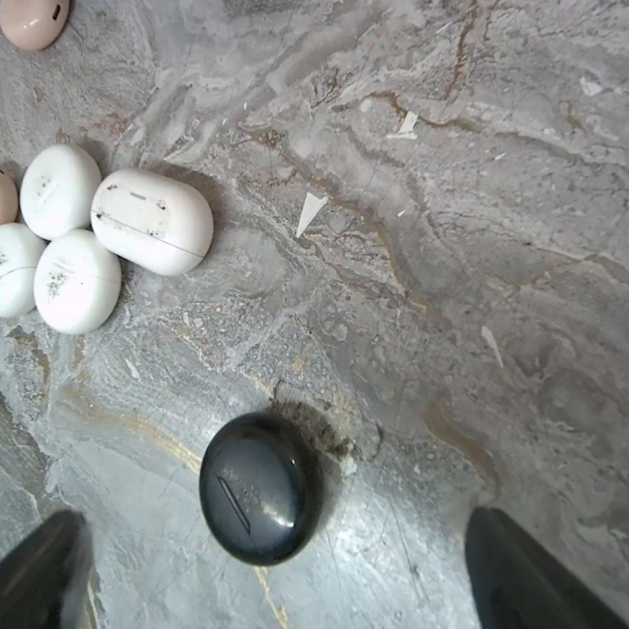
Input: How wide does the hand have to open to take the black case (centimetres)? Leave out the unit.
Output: 4.7
